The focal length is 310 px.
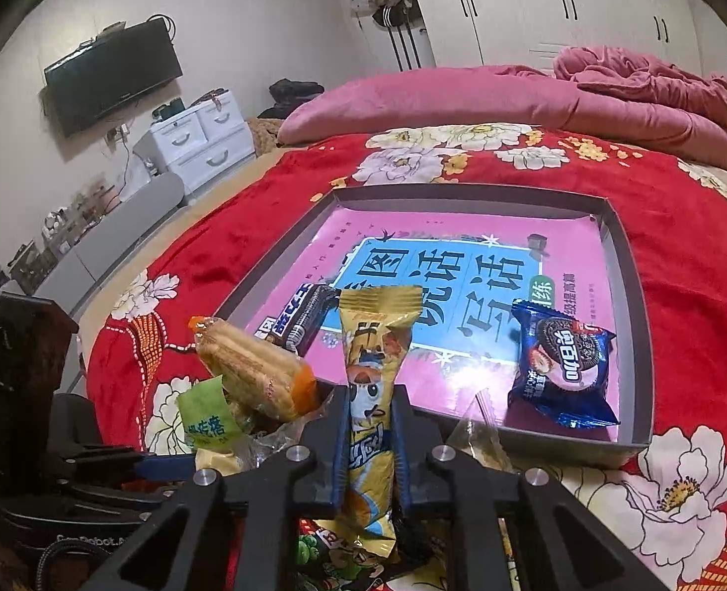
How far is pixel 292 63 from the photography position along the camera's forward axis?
77.96 inches

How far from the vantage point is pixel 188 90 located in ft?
4.43

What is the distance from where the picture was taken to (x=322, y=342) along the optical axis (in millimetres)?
220

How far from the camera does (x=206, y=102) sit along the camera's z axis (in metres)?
1.22

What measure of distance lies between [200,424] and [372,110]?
0.68 meters

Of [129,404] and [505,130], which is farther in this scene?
[505,130]

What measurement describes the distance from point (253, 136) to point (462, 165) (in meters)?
1.60

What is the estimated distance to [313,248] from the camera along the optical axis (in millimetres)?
316

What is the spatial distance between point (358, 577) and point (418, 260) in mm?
231

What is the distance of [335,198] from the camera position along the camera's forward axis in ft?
1.16

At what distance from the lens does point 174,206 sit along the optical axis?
1.18m

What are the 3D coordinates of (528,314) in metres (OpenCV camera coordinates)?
(0.096, 0.010, 0.159)

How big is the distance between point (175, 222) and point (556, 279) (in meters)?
0.78

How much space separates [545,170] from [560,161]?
31mm

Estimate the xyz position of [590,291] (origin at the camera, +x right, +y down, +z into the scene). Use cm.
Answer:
(16.4, -0.6, 17.7)

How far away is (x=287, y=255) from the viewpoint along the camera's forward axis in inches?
11.87

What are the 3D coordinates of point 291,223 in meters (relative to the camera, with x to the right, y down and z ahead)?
(-0.092, -0.093, 0.378)

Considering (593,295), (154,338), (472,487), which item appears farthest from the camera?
(154,338)

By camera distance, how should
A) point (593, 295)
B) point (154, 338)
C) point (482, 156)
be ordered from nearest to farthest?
point (593, 295) → point (154, 338) → point (482, 156)

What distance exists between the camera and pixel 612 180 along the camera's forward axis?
0.803 ft

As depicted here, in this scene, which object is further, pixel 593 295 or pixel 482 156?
pixel 482 156

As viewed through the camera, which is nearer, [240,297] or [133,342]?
[240,297]

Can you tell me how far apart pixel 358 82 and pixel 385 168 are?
0.48 m
